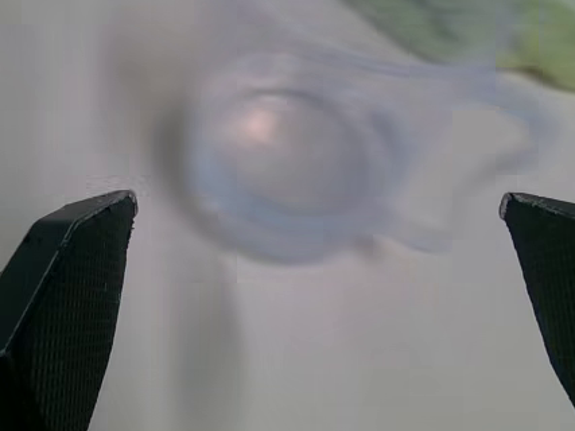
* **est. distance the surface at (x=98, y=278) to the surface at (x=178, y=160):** 15 cm
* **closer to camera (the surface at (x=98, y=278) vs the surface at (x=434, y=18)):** the surface at (x=98, y=278)
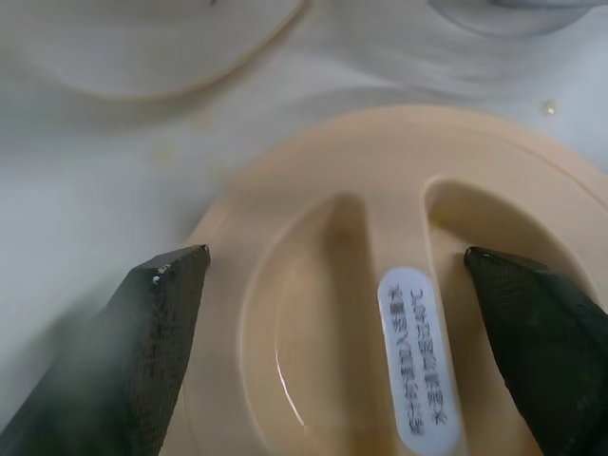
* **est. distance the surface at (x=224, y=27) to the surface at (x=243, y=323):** 9 cm
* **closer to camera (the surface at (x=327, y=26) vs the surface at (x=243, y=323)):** the surface at (x=243, y=323)
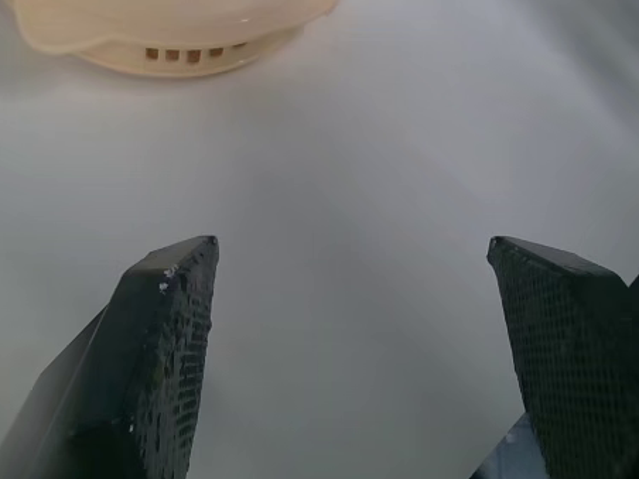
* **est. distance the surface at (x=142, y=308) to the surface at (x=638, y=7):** 31 cm
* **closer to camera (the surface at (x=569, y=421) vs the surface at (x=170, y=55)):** the surface at (x=569, y=421)
